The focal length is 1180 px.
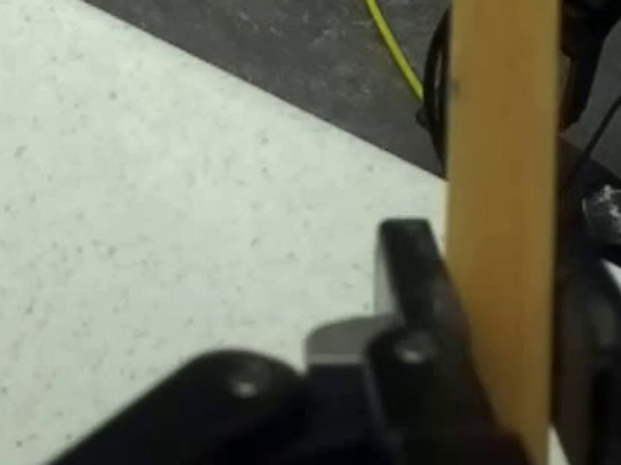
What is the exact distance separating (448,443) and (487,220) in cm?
4.7

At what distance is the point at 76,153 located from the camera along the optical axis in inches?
12.55

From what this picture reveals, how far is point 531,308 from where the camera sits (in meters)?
0.146

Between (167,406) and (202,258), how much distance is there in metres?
0.190

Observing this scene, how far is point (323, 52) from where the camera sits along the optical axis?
1.307 m

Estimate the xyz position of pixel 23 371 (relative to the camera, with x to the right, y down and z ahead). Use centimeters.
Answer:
(-7.5, 3.6, 30.6)

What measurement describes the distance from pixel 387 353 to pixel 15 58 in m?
0.229

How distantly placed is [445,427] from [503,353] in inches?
1.53

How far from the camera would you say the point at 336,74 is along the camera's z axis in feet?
4.255

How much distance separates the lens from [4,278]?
31.3 centimetres

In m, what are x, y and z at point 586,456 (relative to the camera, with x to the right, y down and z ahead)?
(0.032, 0.026, 0.141)

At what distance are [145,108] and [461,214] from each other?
185 mm

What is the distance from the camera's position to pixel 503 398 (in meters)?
0.146

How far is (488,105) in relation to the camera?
14.7 cm

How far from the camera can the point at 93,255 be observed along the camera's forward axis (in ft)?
1.019

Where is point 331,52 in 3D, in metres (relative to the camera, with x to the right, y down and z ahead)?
(0.023, -0.202, 1.304)

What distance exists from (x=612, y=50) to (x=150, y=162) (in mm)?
986

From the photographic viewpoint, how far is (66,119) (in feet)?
1.055
